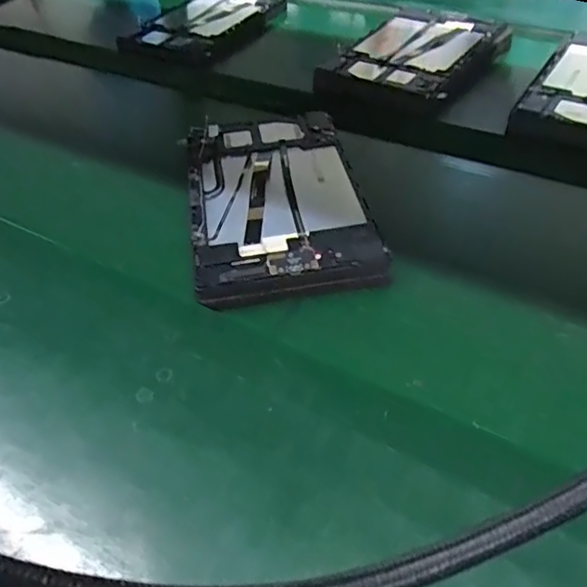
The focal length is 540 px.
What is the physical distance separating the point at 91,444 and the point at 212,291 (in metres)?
0.136

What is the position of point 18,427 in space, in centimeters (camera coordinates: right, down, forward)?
(-18.1, 8.8, 35.5)

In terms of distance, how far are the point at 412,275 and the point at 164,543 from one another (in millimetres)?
264

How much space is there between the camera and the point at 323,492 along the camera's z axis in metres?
0.314

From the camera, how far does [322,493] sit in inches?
12.36

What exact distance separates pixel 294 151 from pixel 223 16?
40.2 cm

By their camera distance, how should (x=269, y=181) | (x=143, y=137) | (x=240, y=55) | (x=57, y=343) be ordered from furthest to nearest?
1. (x=143, y=137)
2. (x=240, y=55)
3. (x=269, y=181)
4. (x=57, y=343)

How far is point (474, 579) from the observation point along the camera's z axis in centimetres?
27.5

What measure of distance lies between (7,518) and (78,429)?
0.201 ft

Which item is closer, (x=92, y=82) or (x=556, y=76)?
(x=556, y=76)

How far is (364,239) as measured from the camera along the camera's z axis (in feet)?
1.409

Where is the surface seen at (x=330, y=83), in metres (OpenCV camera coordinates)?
(0.044, -0.255, 0.653)

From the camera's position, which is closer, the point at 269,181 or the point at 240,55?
the point at 269,181

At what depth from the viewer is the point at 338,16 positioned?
87.4 cm

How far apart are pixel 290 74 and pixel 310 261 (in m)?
0.486

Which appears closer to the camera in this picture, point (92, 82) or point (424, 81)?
point (424, 81)

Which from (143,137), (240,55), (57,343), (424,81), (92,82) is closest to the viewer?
(57,343)

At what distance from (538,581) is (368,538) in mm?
84

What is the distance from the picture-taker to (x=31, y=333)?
40.2cm

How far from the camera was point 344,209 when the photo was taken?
1.501 ft

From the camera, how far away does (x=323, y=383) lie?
1.222 ft

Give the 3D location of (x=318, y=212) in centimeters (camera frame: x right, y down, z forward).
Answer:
(2.1, -6.8, 45.8)

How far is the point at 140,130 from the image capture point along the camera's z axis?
1.639 meters
